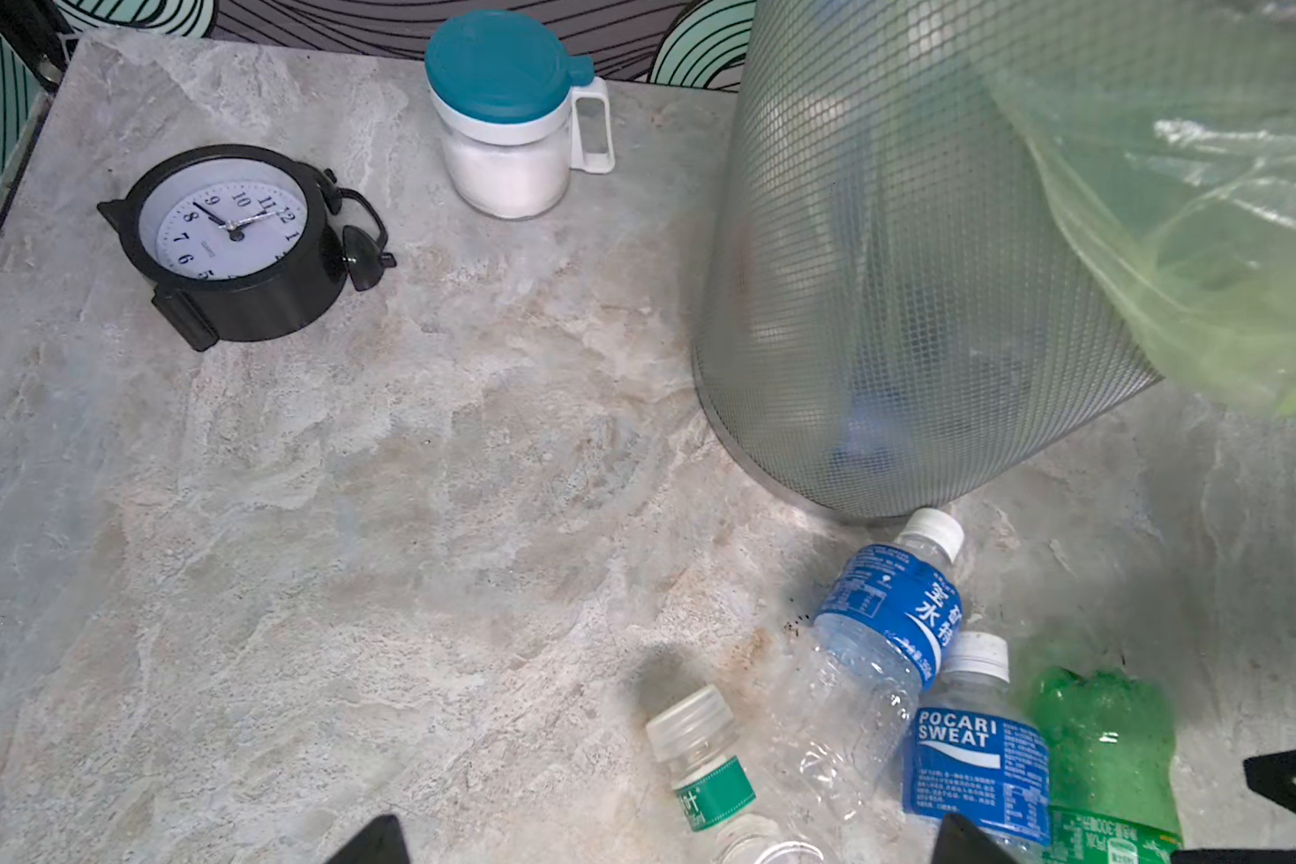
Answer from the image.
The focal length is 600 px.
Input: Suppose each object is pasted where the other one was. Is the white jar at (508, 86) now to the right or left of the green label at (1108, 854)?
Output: Right
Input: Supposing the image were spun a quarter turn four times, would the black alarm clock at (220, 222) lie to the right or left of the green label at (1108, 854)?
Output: Left
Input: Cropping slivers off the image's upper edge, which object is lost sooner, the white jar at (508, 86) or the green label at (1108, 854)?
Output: The white jar
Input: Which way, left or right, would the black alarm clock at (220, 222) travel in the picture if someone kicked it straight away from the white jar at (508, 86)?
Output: Left
